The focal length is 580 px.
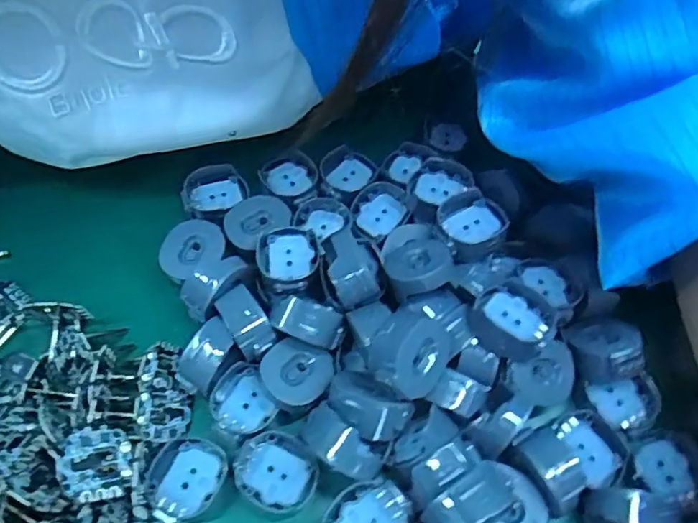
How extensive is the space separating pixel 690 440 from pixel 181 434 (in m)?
0.188

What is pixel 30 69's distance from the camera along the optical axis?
0.664 feet

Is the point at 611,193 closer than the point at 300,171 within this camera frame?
Yes

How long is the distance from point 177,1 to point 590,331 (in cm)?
19.4

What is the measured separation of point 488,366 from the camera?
212mm

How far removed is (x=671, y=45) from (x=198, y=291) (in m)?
0.181

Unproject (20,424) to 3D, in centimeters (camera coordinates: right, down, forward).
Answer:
(-10.8, 5.4, 18.9)

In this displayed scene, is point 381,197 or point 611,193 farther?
point 381,197

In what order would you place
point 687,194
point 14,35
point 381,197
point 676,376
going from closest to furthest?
1. point 687,194
2. point 14,35
3. point 676,376
4. point 381,197

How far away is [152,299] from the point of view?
244 mm

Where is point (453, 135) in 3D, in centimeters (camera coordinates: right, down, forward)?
(5.1, -6.2, 28.2)

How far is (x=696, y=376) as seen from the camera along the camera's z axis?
21.4cm

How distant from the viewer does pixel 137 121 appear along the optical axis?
0.227 meters

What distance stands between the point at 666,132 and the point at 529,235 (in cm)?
8.5

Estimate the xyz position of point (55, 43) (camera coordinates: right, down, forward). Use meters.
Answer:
(-0.103, -0.077, 0.202)

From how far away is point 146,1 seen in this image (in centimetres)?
18.5

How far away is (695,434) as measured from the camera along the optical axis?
0.214 meters

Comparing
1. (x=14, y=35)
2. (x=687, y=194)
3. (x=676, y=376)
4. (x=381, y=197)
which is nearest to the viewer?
(x=687, y=194)

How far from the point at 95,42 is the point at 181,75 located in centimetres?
3.1

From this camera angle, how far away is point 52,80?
0.208 metres

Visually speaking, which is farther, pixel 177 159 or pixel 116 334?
pixel 177 159

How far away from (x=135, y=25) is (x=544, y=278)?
17.9 centimetres

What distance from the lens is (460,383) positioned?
0.202 m
